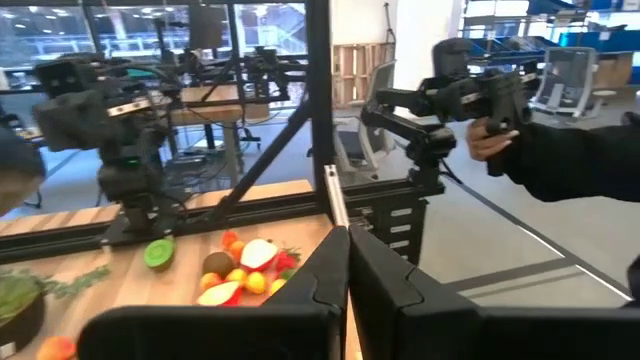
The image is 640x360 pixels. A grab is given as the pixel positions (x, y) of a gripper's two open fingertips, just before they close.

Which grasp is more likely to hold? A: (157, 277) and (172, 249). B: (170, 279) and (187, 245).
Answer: A

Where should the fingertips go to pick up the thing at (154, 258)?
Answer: [[140, 270], [183, 255]]

